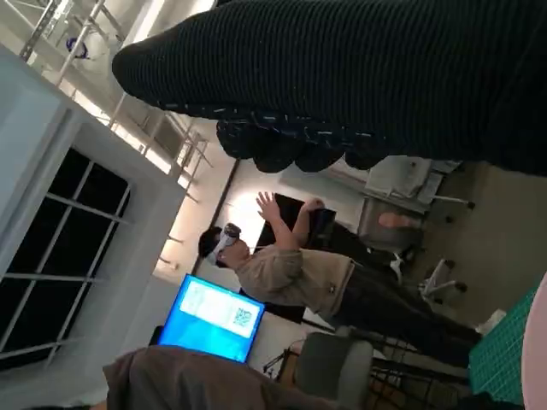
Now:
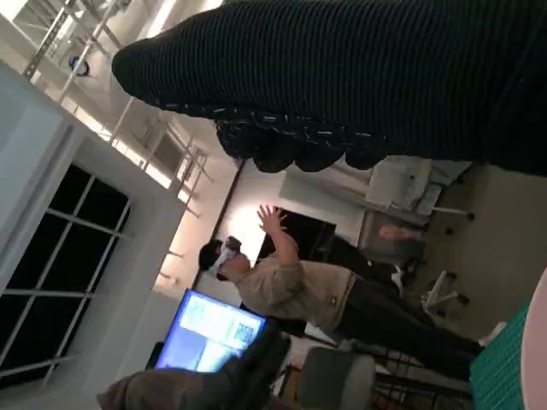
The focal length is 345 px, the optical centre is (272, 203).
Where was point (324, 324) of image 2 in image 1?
[323, 310]
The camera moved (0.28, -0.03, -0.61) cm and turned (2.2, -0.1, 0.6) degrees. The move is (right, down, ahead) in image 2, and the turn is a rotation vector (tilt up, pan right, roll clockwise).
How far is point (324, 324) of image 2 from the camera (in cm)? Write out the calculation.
In image 1: (323, 310)
Lens distortion: small
With the camera's turn undone = (323, 310) rotated by (-2.2, 0.1, -0.6) degrees = (325, 324)
Parallax in x = 325 − 324 = 1 px, too small to triangulate
Depth ≈ 134.5 cm
